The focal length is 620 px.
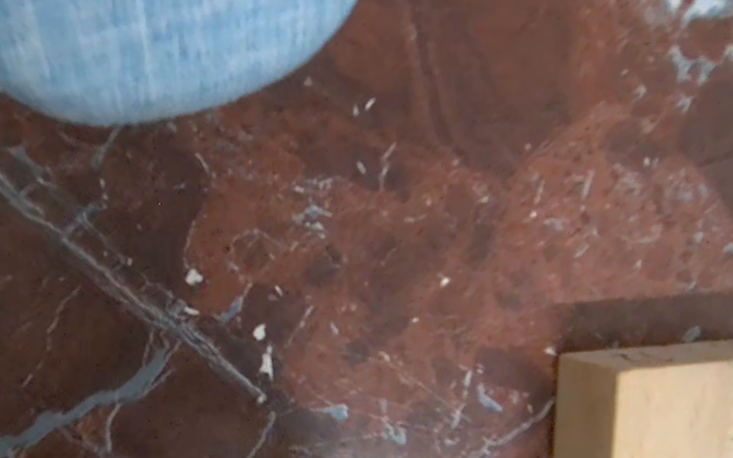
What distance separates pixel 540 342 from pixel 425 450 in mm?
31

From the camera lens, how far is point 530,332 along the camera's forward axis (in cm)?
13.8

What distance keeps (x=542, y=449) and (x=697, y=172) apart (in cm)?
6.1

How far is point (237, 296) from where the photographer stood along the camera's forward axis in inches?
4.32

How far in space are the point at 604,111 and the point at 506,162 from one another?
0.073 ft

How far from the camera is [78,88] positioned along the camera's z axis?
0.233 feet

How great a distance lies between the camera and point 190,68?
7.6 centimetres

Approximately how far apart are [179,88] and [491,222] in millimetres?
73

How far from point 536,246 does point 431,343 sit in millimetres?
28

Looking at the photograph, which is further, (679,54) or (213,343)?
(679,54)

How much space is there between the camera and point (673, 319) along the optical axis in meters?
0.15

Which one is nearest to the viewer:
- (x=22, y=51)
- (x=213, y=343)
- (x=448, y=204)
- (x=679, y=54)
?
(x=22, y=51)

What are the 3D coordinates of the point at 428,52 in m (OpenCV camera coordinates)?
(0.009, -0.029, 0.126)

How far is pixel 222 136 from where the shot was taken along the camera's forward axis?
108mm

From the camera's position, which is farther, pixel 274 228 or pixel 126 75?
pixel 274 228

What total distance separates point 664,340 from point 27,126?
13.4 cm

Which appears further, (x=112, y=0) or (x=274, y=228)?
(x=274, y=228)

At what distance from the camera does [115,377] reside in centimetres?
10.0

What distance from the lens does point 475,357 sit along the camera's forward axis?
0.13 metres

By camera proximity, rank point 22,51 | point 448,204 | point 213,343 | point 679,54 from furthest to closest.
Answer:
point 679,54 → point 448,204 → point 213,343 → point 22,51

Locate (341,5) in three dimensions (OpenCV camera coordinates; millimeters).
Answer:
(-4, -27, 87)

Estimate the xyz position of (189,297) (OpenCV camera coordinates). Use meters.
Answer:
(-0.031, 0.011, 0.106)

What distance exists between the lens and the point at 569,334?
0.14 metres
